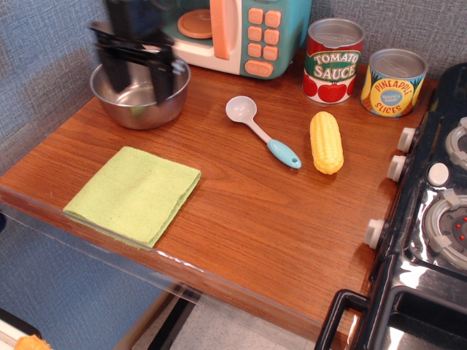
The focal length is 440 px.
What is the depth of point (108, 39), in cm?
43.7
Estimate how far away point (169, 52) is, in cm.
40.1
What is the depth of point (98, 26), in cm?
43.4
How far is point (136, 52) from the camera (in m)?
0.426
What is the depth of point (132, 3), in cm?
38.8
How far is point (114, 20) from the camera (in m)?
0.404
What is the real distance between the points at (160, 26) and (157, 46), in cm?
3.8
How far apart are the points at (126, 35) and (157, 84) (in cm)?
5.2
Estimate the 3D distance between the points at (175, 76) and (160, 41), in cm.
4.2
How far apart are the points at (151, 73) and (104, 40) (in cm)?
6.8
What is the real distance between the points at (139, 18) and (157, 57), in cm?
3.8
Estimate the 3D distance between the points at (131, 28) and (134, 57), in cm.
3.6
